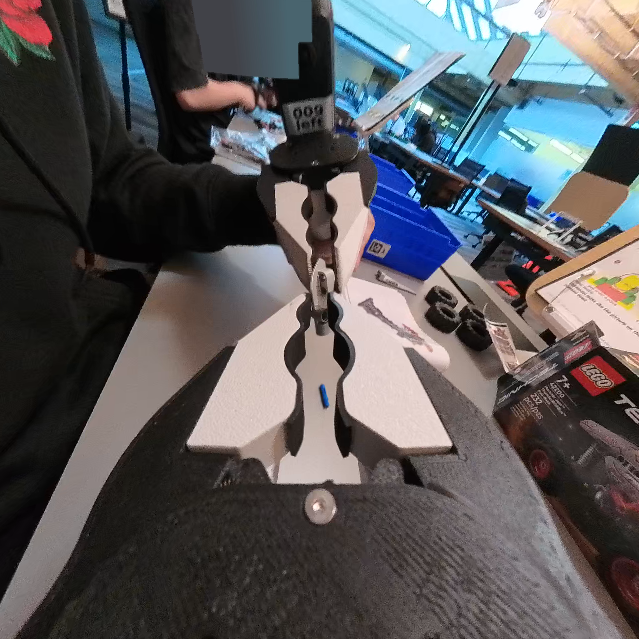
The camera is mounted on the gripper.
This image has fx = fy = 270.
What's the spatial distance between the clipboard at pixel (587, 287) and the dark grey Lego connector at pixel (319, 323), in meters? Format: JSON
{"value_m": 0.488}
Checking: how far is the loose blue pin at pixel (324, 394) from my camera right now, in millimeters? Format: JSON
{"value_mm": 265}
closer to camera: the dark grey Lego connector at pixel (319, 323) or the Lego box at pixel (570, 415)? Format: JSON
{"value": "dark grey Lego connector"}
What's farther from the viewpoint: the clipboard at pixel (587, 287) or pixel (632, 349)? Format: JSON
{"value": "clipboard at pixel (587, 287)"}
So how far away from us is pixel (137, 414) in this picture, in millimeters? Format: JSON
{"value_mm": 195}
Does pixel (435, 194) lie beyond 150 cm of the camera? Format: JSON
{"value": true}
